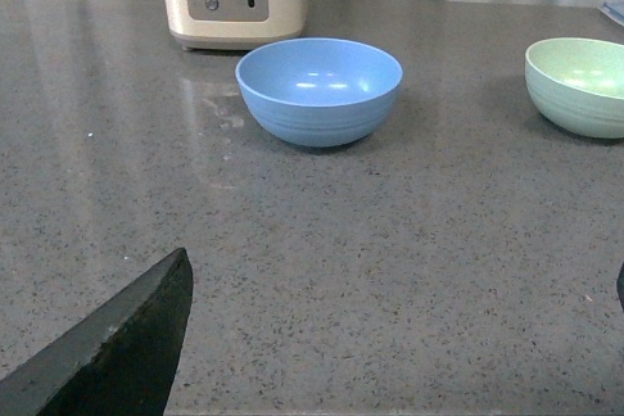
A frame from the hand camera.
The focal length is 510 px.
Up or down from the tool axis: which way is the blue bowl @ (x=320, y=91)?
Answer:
down
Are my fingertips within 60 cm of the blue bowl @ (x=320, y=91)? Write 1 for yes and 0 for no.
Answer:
1
